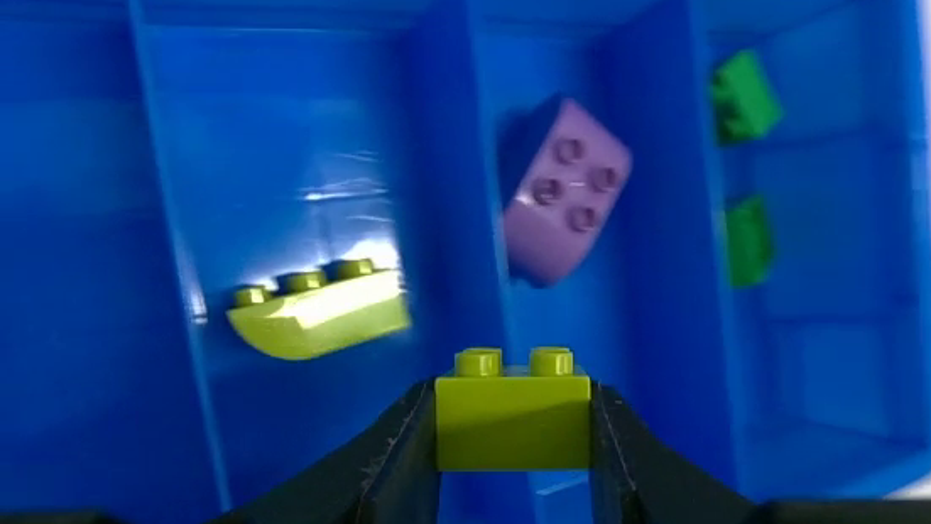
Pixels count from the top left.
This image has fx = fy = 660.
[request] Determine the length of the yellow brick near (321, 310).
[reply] around 4.7 centimeters
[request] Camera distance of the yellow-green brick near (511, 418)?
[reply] It's about 13.1 centimeters away.
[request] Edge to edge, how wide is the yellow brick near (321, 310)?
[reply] The yellow brick near (321, 310): about 2.4 centimeters.
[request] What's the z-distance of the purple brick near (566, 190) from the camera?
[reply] About 21.6 centimeters from the camera.
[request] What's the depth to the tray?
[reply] It's roughly 20.8 centimeters from the lens.
